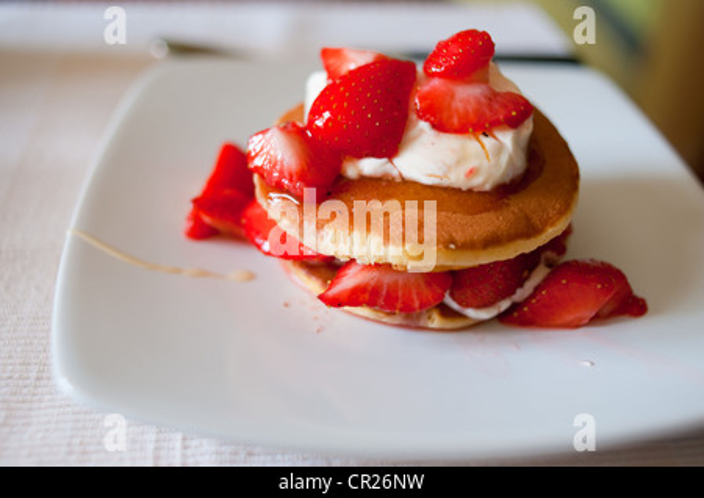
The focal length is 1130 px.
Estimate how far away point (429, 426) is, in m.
0.33
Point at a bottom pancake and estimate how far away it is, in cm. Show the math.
Position in the image: (404, 320)
Opposite edges: (282, 263), (479, 321)
Size in the image = sqrt((479 - 282)^2 + (321 - 263)^2) = 205 px
Physical size: about 6.8 cm
Depth = focal length * physical size / size in the image = 1130 * 6.8 / 205 = 37.5 cm
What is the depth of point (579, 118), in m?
0.48
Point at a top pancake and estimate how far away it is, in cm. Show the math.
Position in the image: (456, 213)
Opposite edges: (280, 226), (578, 194)
Size in the image = sqrt((578 - 280)^2 + (226 - 194)^2) = 300 px
Physical size: about 9.5 cm
Depth = focal length * physical size / size in the image = 1130 * 9.5 / 300 = 35.8 cm
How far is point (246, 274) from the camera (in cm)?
38.7
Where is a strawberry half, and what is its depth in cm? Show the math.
Position in the image: (576, 298)
Opposite edges: (499, 317), (629, 287)
Size in the image = sqrt((629 - 499)^2 + (317 - 287)^2) = 133 px
Physical size: about 4.3 cm
Depth = focal length * physical size / size in the image = 1130 * 4.3 / 133 = 36.5 cm
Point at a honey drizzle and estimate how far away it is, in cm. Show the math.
Position in the image: (161, 267)
Opposite edges: (69, 234), (252, 279)
Size in the image = sqrt((252 - 69)^2 + (279 - 234)^2) = 188 px
Physical size: about 6.5 cm
Depth = focal length * physical size / size in the image = 1130 * 6.5 / 188 = 39.1 cm
